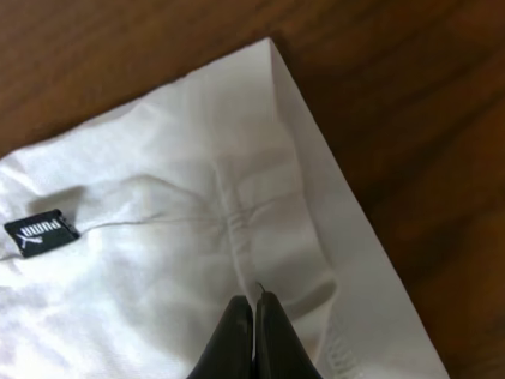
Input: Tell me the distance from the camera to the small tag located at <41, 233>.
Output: 111 mm from the camera.
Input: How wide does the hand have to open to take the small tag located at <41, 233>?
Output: My estimate is 16 mm.
